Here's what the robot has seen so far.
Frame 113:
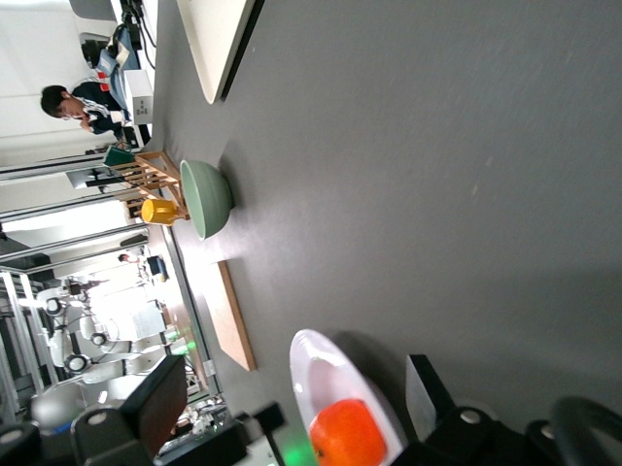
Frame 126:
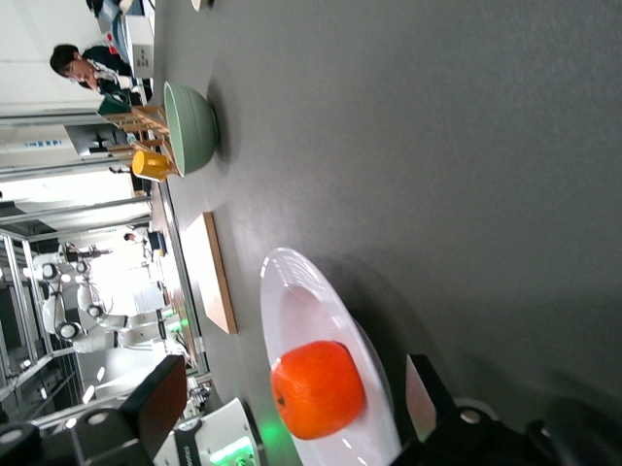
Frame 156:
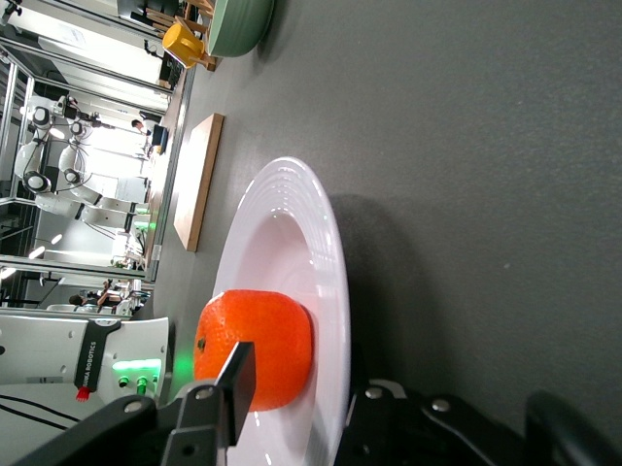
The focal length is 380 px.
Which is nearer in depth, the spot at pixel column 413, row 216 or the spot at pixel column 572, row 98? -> spot at pixel column 572, row 98
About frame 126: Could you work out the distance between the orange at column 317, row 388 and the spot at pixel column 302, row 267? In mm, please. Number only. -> 84
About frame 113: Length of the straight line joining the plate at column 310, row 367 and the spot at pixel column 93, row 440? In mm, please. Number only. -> 325
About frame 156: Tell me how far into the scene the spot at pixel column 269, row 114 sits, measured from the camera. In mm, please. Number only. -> 384
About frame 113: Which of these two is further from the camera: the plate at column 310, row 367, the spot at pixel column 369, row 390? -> plate at column 310, row 367
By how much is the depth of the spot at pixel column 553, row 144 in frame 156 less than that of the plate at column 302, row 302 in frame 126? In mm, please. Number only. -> 210
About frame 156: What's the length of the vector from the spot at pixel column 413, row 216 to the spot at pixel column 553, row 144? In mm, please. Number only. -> 61
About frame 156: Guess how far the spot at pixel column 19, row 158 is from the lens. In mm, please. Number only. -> 2145
